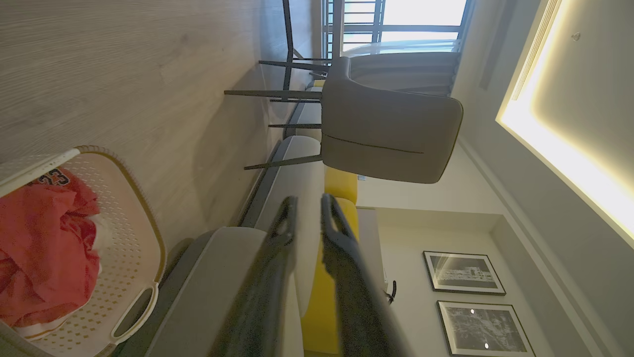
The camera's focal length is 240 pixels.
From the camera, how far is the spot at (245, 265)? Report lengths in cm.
It's about 65.0 cm away.
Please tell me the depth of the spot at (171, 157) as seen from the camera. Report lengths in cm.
The depth is 70.3 cm.
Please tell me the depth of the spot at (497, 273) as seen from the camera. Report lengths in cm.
Maybe 234.9 cm.
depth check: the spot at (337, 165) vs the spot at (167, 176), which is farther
I think the spot at (337, 165).
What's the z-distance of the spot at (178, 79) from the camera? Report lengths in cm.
Approximately 71.7 cm.
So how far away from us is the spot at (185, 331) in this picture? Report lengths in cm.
About 50.6 cm from the camera.
